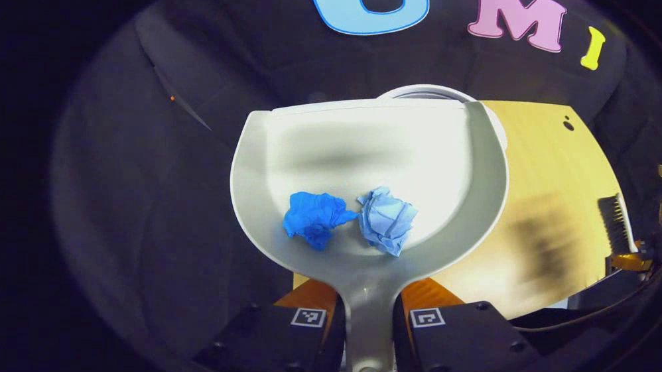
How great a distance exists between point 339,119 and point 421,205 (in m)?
0.096

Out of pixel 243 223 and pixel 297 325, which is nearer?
pixel 297 325

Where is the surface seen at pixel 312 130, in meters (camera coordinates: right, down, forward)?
(-0.016, -0.049, 0.162)

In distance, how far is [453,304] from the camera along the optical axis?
0.073m

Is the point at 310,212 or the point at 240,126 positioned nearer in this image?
the point at 310,212

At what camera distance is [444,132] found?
5.60 inches

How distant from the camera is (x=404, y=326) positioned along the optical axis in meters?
0.064

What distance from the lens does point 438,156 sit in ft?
0.468

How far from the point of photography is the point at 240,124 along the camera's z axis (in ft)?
1.890

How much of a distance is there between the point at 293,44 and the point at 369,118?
13.05 inches

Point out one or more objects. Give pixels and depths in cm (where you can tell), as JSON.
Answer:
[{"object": "bench", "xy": [553, 211]}, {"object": "garbage bin", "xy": [437, 91]}, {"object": "broom", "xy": [616, 224]}, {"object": "dustpan", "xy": [367, 164], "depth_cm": 15.3}]

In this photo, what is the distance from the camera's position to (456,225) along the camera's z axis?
12.2 centimetres

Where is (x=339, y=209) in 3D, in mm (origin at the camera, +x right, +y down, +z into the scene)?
(6, 18, 146)

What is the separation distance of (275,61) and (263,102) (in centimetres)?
14.7

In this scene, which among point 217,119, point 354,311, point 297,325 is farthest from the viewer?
point 217,119

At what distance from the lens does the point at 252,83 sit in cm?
42.9

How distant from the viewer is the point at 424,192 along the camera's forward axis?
0.140 m
